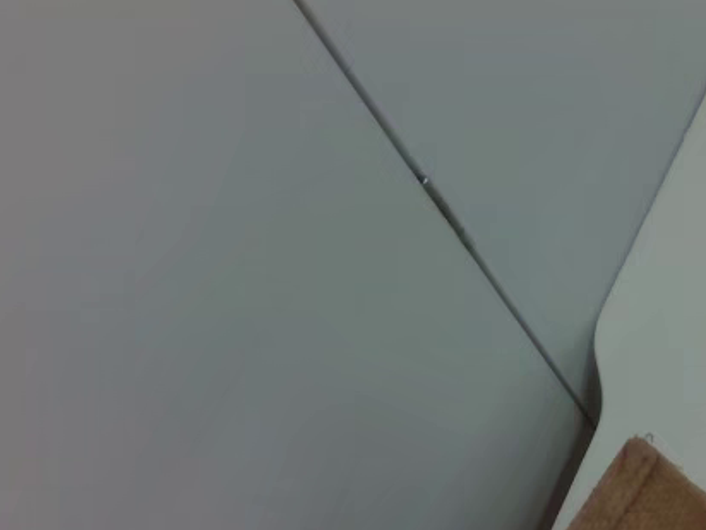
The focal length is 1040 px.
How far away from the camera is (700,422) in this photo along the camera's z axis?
0.439 metres

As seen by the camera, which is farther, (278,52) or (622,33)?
(622,33)

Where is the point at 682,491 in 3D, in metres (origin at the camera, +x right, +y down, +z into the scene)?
(0.121, 0.083, 0.383)

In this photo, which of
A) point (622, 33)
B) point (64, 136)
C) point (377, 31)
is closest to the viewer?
point (64, 136)

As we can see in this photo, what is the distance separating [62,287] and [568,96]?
0.244m

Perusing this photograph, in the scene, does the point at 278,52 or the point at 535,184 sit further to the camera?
the point at 535,184

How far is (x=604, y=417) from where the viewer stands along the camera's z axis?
46.1 centimetres

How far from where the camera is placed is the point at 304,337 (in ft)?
1.213

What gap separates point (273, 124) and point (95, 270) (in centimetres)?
7.8

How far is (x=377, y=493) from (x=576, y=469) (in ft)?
0.462

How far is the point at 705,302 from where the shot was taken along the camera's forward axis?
0.468 m

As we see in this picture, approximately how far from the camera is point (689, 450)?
434 millimetres

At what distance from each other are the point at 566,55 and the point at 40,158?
24.2cm

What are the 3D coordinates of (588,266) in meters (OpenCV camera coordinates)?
(0.108, 0.001, 0.483)

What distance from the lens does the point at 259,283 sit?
35.1 centimetres

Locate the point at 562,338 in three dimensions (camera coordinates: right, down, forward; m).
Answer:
(0.096, 0.034, 0.477)

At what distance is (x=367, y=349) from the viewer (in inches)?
15.48

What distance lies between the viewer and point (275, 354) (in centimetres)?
36.1

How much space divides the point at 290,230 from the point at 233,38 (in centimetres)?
6.7

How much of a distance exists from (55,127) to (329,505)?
0.178 metres

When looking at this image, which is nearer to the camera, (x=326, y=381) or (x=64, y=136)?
(x=64, y=136)

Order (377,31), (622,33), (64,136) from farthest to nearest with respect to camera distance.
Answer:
1. (622,33)
2. (377,31)
3. (64,136)

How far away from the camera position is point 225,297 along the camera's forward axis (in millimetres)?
342
